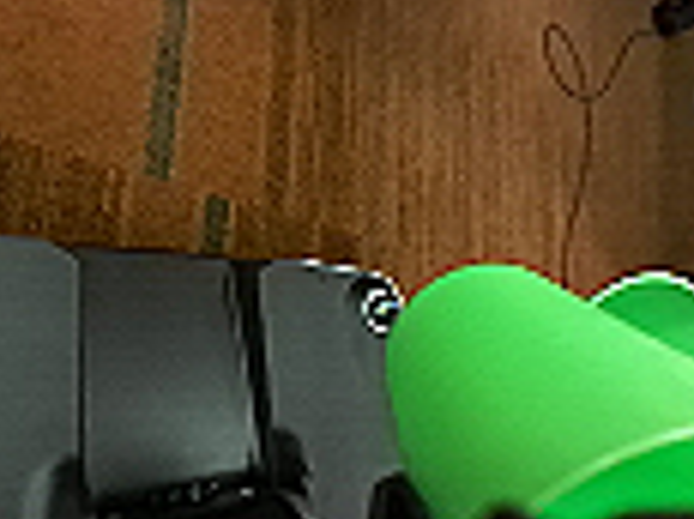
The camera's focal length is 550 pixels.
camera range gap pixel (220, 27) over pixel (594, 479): 0.83 m
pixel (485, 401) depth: 0.13 m
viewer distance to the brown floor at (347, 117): 1.13 m
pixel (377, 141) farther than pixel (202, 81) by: 0.27 m
